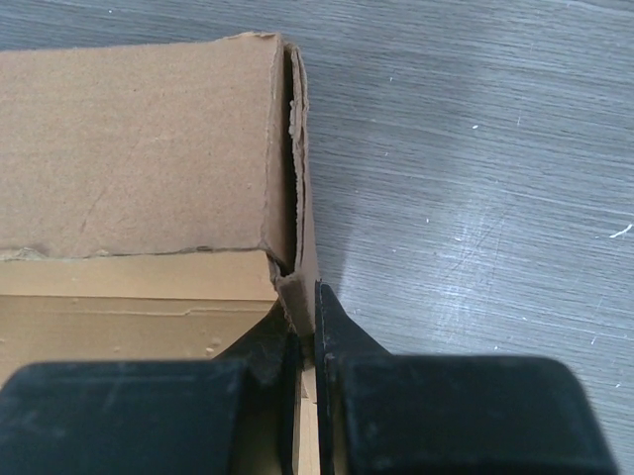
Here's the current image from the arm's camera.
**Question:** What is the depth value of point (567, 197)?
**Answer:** Approx. 21.6 centimeters

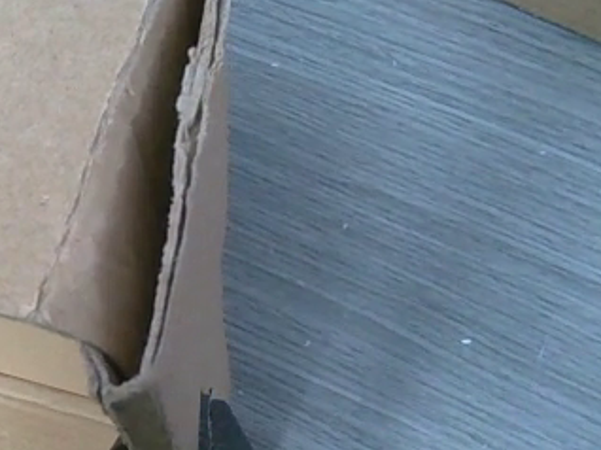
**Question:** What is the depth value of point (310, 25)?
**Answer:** Approx. 26.3 centimeters

